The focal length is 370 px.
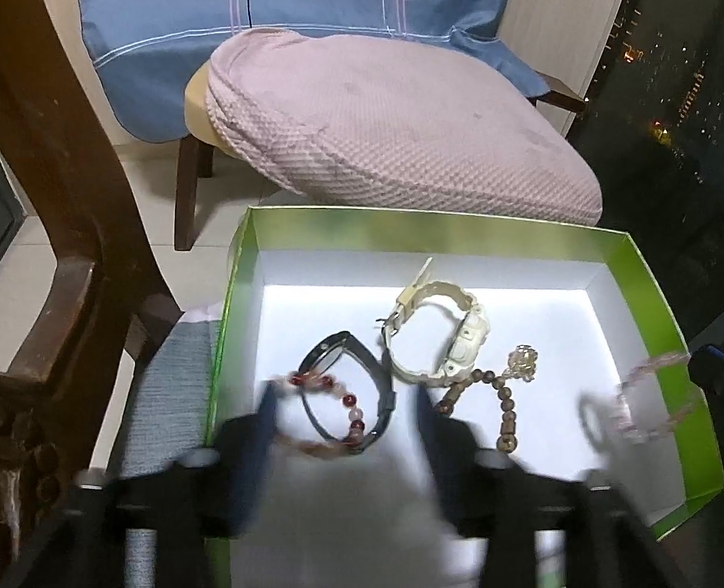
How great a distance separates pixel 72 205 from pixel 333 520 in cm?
19.2

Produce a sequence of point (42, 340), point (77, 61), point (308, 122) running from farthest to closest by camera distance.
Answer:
1. point (77, 61)
2. point (308, 122)
3. point (42, 340)

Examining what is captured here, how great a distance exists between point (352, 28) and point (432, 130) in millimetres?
552

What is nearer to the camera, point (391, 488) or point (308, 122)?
point (391, 488)

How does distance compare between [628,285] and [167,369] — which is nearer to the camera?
[167,369]

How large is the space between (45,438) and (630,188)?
1.10 m

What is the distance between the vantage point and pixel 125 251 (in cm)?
14.2

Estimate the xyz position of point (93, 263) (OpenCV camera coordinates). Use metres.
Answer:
(-0.113, -0.013, 0.123)

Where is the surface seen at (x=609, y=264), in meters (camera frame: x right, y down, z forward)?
(0.199, -0.024, 0.243)

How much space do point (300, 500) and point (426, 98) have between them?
0.33 metres

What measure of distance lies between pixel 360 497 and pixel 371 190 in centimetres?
18.5

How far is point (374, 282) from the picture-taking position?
0.803 feet

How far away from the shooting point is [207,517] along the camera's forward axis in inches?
2.38

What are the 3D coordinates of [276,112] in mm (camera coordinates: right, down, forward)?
(-62, -135, 241)

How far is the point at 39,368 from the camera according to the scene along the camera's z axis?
0.291ft

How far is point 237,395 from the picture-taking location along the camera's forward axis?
16.2 cm

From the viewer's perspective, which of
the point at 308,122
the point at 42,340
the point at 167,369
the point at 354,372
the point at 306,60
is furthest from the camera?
the point at 306,60

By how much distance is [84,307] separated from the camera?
115 mm

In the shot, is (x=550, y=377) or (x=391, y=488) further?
(x=550, y=377)

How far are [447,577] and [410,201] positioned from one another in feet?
0.76

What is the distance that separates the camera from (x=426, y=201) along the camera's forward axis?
9.30 inches

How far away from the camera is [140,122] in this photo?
565 mm

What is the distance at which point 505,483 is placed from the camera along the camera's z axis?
68 millimetres
